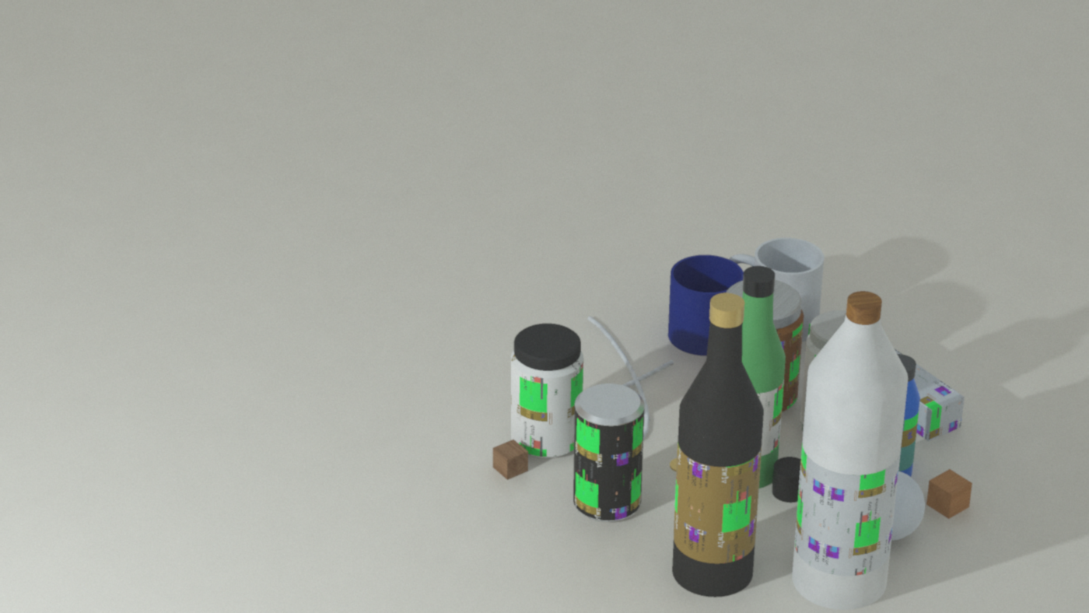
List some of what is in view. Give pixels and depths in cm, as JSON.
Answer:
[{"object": "bottle", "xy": [849, 462], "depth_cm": 225.8}, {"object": "cube", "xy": [949, 493], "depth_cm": 245.1}]

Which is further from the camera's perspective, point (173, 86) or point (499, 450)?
point (173, 86)

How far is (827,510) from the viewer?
2295 mm

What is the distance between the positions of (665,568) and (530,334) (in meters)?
0.28

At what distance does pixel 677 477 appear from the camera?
91.53 inches

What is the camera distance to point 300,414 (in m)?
2.60

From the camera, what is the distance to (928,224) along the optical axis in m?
2.92

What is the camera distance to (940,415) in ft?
8.40

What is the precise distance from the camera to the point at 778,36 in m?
3.31

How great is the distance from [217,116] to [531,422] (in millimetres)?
800

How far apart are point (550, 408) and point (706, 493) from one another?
255 millimetres

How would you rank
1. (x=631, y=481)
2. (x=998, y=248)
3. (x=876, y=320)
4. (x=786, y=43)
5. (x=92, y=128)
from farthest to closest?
1. (x=786, y=43)
2. (x=92, y=128)
3. (x=998, y=248)
4. (x=631, y=481)
5. (x=876, y=320)

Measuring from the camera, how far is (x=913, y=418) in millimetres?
2475

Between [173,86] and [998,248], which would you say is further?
[173,86]

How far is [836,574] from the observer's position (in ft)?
7.64

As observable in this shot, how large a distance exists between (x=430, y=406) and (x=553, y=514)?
0.22m

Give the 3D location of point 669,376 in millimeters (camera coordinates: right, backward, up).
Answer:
(130, -2664, -73)

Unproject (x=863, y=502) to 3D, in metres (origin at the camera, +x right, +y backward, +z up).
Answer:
(0.285, -2.283, -0.175)
